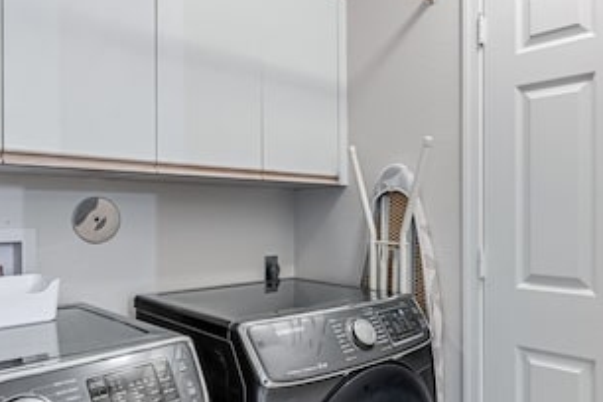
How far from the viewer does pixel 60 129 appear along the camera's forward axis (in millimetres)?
1406

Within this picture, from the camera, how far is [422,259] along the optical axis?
72.2 inches

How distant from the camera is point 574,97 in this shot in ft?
4.98

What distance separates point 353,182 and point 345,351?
2.95 ft

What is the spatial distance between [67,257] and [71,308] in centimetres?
18

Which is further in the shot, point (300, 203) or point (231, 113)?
point (300, 203)

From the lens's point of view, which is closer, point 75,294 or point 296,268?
point 75,294

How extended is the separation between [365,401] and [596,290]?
73cm

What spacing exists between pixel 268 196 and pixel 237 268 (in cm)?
35

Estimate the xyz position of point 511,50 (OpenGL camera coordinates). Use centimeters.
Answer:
(67, 48, -166)

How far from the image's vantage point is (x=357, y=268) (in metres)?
2.10

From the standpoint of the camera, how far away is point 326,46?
2.09 m

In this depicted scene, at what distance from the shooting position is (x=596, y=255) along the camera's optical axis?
1459mm

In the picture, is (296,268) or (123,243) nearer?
(123,243)

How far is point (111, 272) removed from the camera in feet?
6.00

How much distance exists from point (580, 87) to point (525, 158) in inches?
10.0

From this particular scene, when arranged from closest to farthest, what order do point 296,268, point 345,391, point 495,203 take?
point 345,391 → point 495,203 → point 296,268

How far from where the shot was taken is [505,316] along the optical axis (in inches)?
65.1

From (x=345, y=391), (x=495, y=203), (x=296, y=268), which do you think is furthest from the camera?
(x=296, y=268)

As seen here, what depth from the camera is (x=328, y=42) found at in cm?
210

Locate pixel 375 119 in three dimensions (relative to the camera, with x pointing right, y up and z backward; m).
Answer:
(0.30, 0.32, -2.06)

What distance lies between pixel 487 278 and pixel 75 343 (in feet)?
4.07

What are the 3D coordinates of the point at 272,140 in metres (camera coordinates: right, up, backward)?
(-0.10, 0.21, -1.88)
